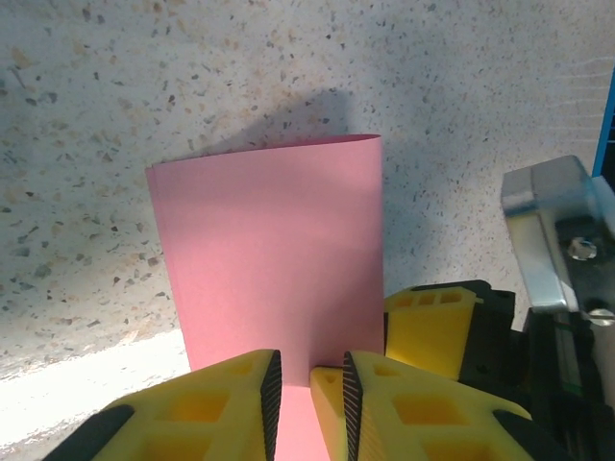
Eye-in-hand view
the surface at (388,150) vs the surface at (123,93) farther: The surface at (388,150)
the surface at (454,238) vs the surface at (254,160) farther: The surface at (454,238)
camera depth of the surface at (271,63): 13.3 cm
the surface at (315,215) z distance from camera: 14.2 cm
the surface at (542,316) depth value: 14.5 cm
